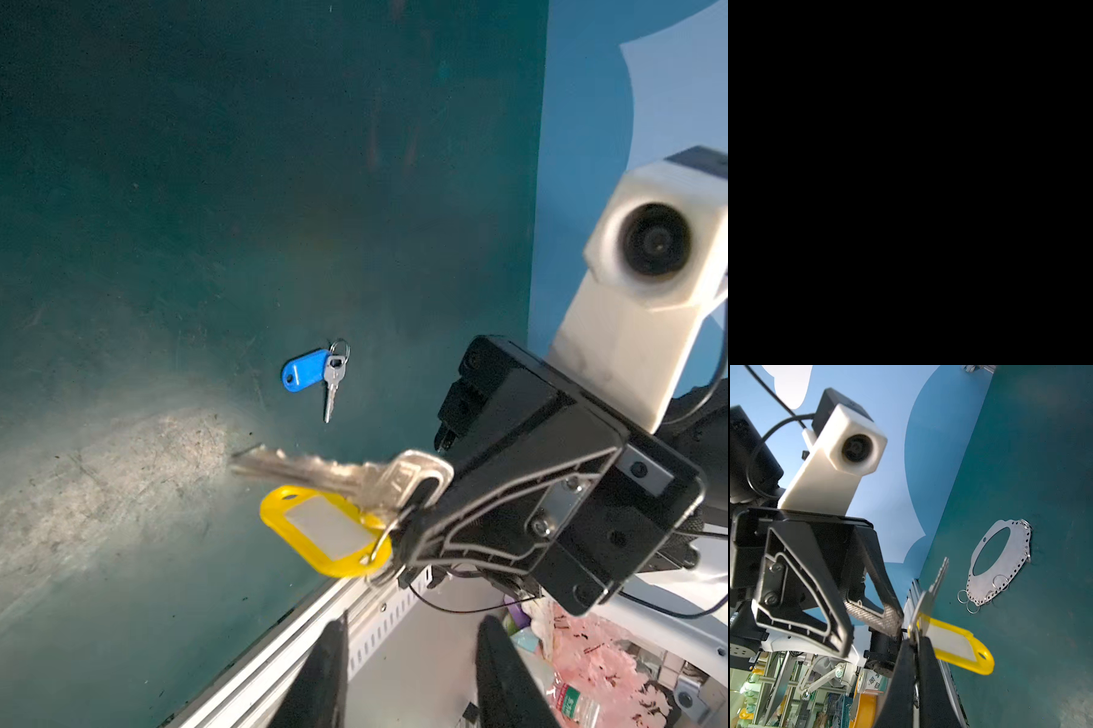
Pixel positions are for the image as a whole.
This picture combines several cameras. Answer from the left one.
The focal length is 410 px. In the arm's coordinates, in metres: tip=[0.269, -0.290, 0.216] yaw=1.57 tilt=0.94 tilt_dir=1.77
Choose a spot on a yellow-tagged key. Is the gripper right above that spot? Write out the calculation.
Yellow-tagged key: pixel (335, 469)
Where the gripper would land: (88, 440)
Offset right in the picture ~ 0.006 m
Offset up in the picture ~ 0.030 m (as if seen from straight overhead; perspective puts the point's pixel below the landing spot)
Picture right, in the arm's axes = (cos(yaw), sin(yaw)) = (cos(1.57), sin(1.57)) = (0.001, 1.000)
Picture up, in the arm's axes = (-sin(yaw), cos(yaw)) = (-1.000, 0.001)
Move = offset right * picture right + offset up * picture up = 0.006 * (0.001, 1.000) + 0.030 * (-1.000, 0.001) = (-0.030, 0.006) m
New position = tip + move = (0.269, -0.290) + (-0.030, 0.006) = (0.239, -0.284) m
Distance to move = sqrt((-0.030)**2 + 0.006**2) = 0.031 m
Lined up (within 0.02 m)? 0.031 >= 0.02, so no
